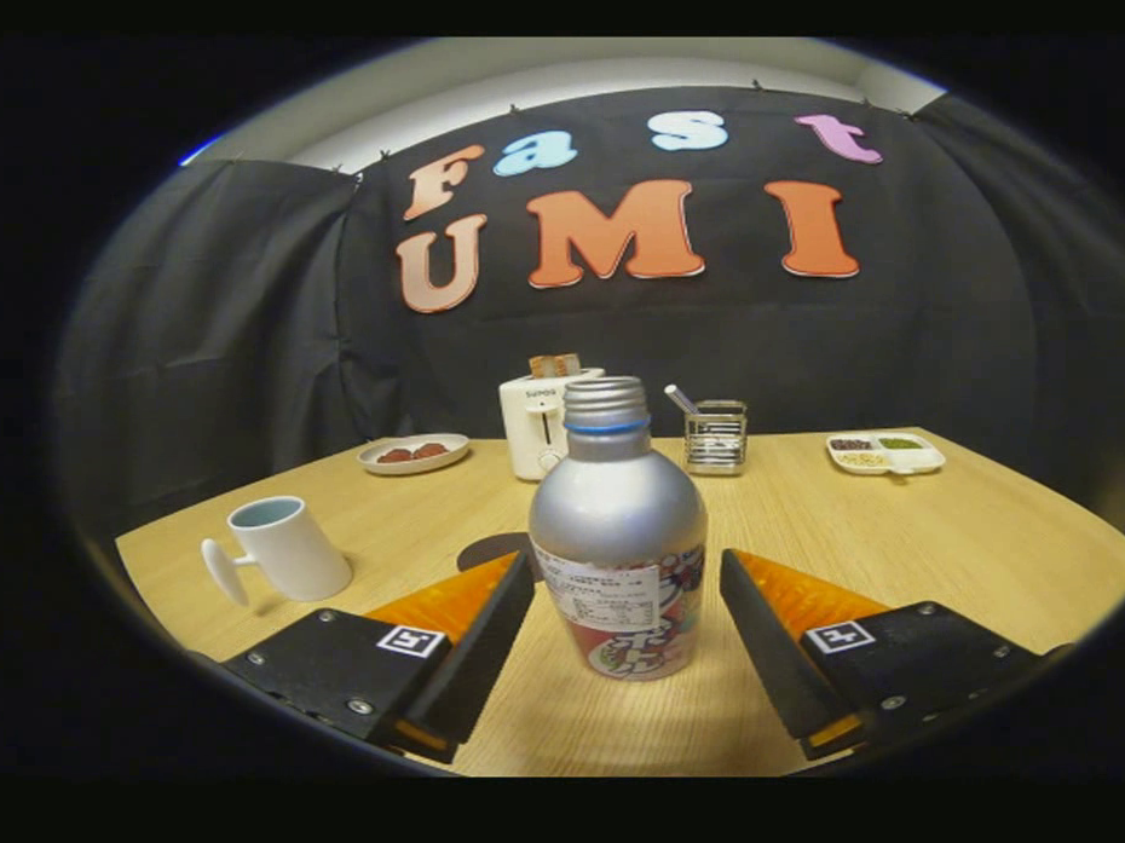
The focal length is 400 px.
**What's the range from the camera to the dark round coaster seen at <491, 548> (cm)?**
That's 36.1 centimetres.

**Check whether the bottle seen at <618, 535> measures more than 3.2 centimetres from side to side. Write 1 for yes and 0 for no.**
1

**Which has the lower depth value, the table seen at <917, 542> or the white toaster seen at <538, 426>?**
The table is closer to the camera.

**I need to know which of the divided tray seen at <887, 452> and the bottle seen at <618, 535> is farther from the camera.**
Farther: the divided tray

